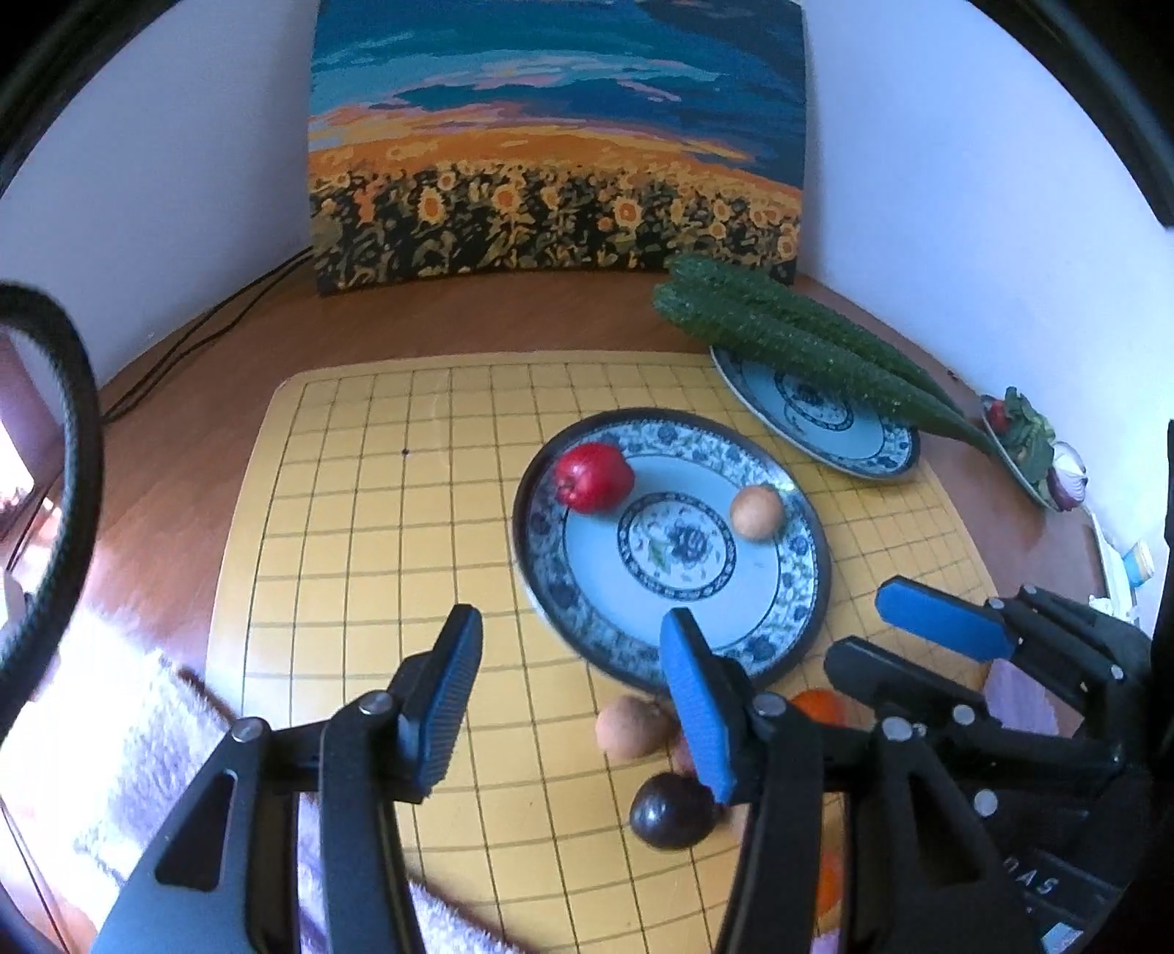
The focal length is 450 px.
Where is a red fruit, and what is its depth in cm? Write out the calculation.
Position in the image: (593, 475)
Edges: (555, 482), (633, 471)
Apparent span = sqrt((633 - 555)**2 + (482 - 471)**2) = 79 px
Physical span ~ 3.3 cm
Distance from the camera = focal length * physical span / apparent span = 450 * 3.3 / 79 = 18.8 cm
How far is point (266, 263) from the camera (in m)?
0.316
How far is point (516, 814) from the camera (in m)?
0.127
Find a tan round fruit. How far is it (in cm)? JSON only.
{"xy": [756, 511], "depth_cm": 18.8}
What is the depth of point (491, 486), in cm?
21.0
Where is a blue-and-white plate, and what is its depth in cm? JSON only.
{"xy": [605, 577], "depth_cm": 18.3}
